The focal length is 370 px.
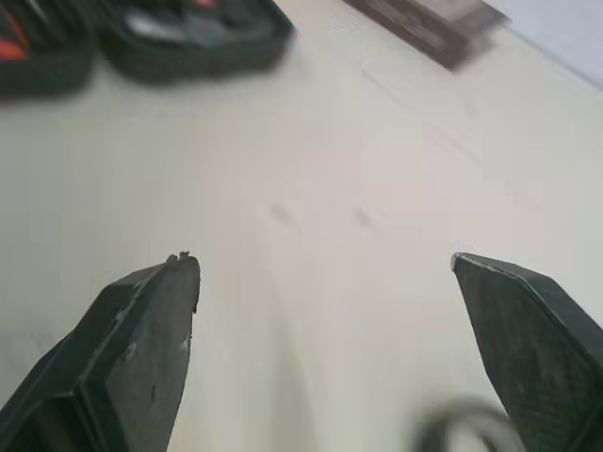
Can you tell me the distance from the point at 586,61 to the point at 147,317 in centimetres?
70.1

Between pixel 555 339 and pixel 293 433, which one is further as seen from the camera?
pixel 293 433

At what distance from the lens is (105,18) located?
229 mm

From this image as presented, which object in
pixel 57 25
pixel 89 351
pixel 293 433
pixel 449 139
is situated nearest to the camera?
pixel 89 351

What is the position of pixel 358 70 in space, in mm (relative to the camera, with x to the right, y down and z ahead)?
(50, -140, 330)

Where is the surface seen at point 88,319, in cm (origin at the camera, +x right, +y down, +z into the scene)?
(-3.6, 1.6, 6.2)

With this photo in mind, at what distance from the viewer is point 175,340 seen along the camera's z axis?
3.05 inches

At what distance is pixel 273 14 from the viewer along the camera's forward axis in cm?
29.1

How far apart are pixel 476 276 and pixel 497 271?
0.011 meters

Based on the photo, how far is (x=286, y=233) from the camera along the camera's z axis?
0.631ft

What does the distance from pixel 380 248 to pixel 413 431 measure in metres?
0.089

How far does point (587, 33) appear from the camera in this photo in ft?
1.811

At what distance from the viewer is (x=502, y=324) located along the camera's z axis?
0.077 meters

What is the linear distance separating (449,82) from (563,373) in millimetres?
365

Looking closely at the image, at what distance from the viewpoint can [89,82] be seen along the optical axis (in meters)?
0.219

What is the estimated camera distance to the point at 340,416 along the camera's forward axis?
142 millimetres

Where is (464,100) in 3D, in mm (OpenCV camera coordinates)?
(153, -120, 350)

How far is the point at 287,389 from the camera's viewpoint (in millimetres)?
145

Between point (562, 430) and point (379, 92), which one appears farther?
point (379, 92)

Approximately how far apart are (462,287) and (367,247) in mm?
101

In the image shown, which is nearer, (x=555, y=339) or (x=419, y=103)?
(x=555, y=339)

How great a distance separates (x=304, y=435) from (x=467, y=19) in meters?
0.474

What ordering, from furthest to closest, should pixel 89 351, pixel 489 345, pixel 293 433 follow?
pixel 293 433 > pixel 489 345 > pixel 89 351
